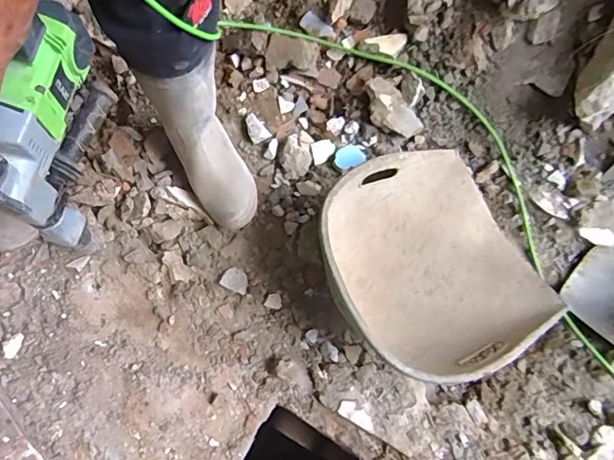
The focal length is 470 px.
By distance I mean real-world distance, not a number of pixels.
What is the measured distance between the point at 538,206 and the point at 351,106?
408 millimetres

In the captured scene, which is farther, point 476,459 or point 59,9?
point 476,459

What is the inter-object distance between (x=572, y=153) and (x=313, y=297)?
56.2 centimetres

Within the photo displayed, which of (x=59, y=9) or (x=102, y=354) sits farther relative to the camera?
(x=102, y=354)

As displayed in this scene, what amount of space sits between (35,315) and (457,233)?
82.5cm

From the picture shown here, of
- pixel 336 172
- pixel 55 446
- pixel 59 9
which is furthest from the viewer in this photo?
pixel 336 172

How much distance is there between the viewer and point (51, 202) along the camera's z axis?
57.8cm

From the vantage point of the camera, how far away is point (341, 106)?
1017 mm

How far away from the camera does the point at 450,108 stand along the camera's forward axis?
100.0 cm

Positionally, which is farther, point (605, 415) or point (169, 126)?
point (605, 415)

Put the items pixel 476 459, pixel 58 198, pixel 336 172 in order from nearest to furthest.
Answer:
pixel 58 198 < pixel 476 459 < pixel 336 172

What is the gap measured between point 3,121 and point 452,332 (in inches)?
30.20

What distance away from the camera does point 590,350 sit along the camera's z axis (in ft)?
3.162

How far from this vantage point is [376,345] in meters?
0.720

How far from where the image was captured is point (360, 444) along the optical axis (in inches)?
32.62

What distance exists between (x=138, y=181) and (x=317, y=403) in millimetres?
540

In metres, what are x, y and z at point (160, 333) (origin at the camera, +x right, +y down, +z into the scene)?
(-0.277, 0.195, 0.837)

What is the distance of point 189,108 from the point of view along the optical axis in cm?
73.3

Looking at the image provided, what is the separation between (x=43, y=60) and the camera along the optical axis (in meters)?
0.484

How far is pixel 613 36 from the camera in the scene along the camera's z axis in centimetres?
89.4

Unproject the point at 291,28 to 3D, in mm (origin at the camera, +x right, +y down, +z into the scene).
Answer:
(-41, -432, 1036)

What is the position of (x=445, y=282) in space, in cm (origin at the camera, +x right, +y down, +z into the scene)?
(24.7, 9.9, 93.2)

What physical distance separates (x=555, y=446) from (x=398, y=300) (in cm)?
36.1
